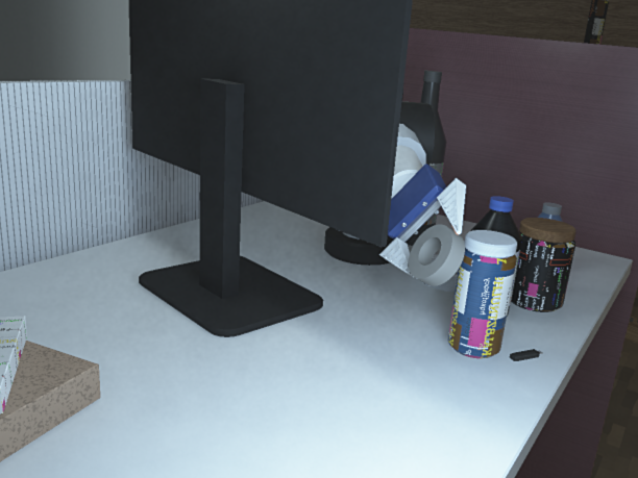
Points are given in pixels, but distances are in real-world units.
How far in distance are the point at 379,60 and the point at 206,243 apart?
0.356 m

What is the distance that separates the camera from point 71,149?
3.118 feet

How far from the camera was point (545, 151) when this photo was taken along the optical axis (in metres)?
1.281

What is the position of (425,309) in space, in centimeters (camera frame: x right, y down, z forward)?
(14.7, 9.7, 84.2)

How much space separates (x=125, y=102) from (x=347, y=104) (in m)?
0.516

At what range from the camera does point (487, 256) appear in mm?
677

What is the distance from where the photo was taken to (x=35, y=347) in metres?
0.616

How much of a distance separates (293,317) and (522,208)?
2.446 ft

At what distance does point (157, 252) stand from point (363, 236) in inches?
18.10

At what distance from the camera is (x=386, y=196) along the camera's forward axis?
602 mm

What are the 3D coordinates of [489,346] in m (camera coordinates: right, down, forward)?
(0.198, 0.125, 0.708)

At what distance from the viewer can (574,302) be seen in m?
0.898

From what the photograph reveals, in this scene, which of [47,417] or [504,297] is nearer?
[47,417]

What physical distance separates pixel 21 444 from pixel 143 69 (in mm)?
573

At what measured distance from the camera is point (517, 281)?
86.0 centimetres

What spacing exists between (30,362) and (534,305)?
2.037ft

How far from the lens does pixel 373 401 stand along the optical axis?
2.040 feet

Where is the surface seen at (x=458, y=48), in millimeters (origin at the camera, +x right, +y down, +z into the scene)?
(304, -416, 1340)

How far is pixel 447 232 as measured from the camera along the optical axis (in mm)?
621
